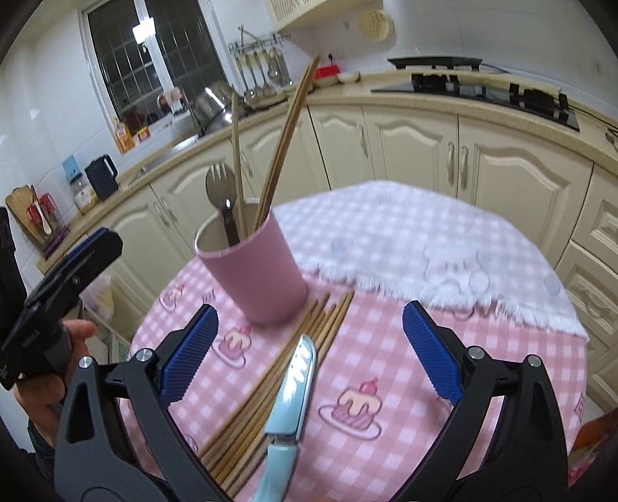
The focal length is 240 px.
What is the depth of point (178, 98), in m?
1.06
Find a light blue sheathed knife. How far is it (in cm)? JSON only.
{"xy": [286, 419], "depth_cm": 15.2}
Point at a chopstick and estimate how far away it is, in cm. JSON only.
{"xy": [267, 192], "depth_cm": 21.3}
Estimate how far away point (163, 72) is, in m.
1.09
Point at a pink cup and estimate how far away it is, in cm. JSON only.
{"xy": [258, 272], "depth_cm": 20.0}
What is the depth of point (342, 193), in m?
0.41
